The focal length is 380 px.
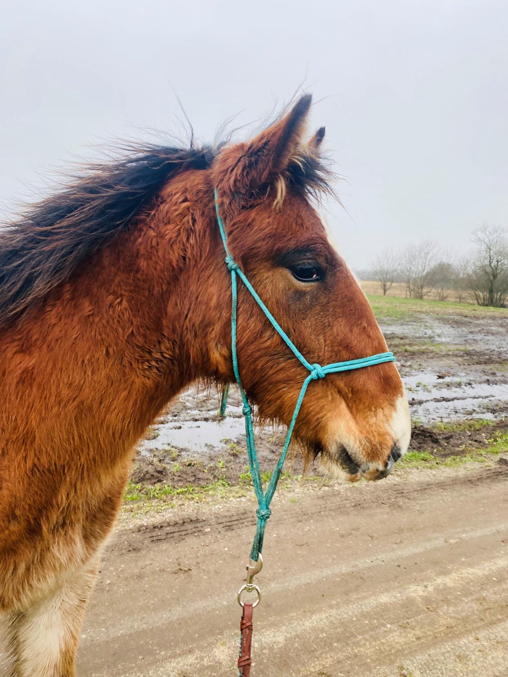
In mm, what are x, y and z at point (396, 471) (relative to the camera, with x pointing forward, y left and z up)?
(5020, -1867, -1753)

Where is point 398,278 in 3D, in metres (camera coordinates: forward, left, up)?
(38.38, -14.49, 5.99)

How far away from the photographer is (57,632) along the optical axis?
2.10 metres

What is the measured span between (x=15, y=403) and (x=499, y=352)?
47.8 feet

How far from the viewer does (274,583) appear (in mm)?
3178

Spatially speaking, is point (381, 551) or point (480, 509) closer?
point (381, 551)

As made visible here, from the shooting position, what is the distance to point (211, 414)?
674 centimetres

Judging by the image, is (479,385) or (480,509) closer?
(480,509)

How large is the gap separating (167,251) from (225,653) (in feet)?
8.87

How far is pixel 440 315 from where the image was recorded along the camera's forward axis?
21578 millimetres

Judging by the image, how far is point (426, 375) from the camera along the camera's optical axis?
31.7 feet

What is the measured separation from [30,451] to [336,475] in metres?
1.30

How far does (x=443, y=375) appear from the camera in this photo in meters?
9.68

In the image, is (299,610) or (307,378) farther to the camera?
(299,610)

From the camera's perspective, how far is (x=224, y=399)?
2.29 metres

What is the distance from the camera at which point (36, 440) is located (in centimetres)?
151

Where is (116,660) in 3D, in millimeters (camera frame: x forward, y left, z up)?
(2539, 916, -2141)

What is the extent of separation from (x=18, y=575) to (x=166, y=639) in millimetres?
1565

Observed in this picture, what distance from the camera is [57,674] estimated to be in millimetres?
2137

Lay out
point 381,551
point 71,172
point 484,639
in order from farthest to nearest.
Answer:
point 381,551 > point 484,639 > point 71,172

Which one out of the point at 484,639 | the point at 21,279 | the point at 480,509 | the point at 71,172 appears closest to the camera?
the point at 21,279

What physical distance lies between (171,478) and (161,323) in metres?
3.37

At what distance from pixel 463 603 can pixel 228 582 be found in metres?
1.91
